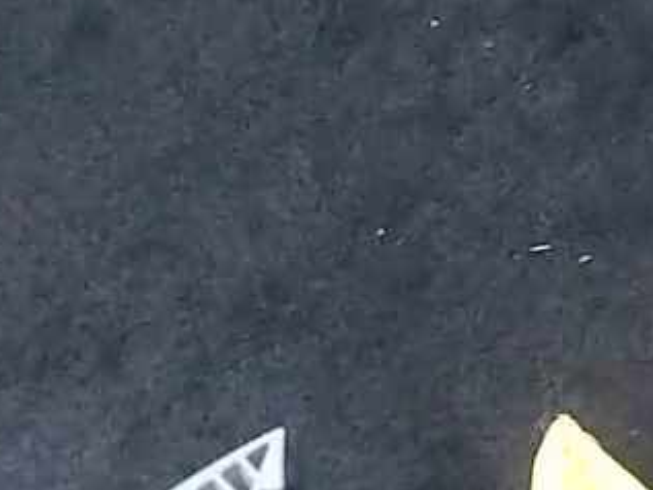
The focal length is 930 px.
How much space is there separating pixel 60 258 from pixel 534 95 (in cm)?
8.8

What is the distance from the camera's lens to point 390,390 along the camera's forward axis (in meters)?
0.15

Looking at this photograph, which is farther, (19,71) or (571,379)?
(19,71)

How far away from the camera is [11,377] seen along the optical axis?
162 mm

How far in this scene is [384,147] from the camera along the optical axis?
166mm

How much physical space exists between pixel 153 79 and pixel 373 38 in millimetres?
41

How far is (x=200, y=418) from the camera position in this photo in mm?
155

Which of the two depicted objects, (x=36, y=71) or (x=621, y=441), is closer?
(x=621, y=441)

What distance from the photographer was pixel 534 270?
0.510ft

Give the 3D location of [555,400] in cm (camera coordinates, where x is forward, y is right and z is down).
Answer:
(14.8, 3.7, 2.5)

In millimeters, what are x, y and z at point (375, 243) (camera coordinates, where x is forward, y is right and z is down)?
(161, 8, 0)

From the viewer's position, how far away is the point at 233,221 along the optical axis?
16.5 centimetres

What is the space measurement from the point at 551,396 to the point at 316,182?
0.06m

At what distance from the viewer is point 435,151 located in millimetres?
165

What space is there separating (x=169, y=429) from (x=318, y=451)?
2.5 cm

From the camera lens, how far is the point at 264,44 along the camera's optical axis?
17.6 centimetres

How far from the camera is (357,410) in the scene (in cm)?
15.2

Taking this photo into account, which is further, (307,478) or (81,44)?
(81,44)

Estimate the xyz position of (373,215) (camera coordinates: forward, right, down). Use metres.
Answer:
(0.162, 0.008, -0.005)

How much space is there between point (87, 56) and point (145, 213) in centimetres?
3.4

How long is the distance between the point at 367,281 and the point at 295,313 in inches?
0.53
